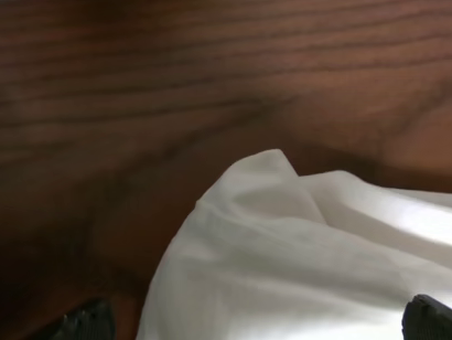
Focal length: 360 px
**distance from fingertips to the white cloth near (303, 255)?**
37 mm, roughly.

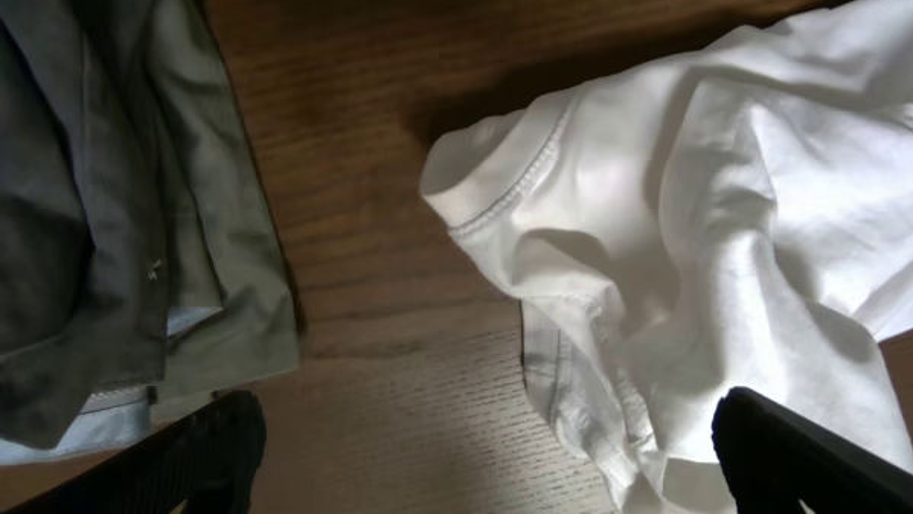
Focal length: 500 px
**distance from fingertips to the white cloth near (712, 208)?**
114 mm, roughly.

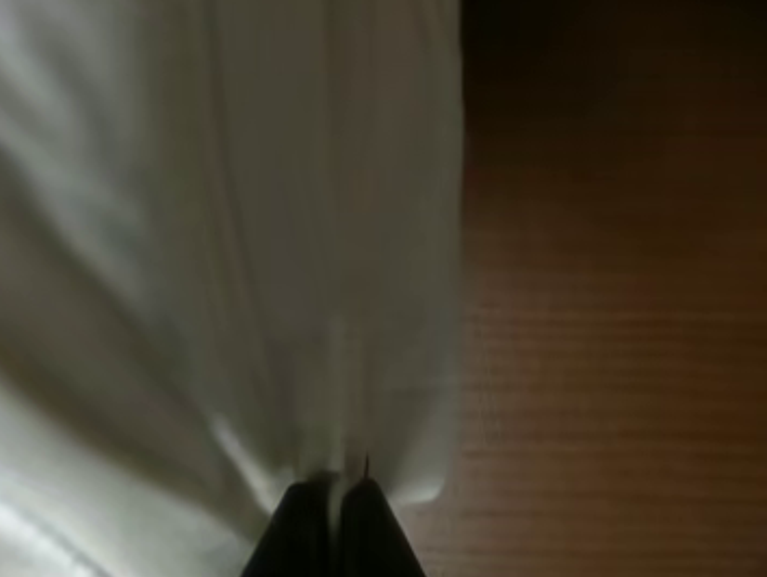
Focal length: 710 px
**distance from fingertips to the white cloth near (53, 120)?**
85 mm, roughly.

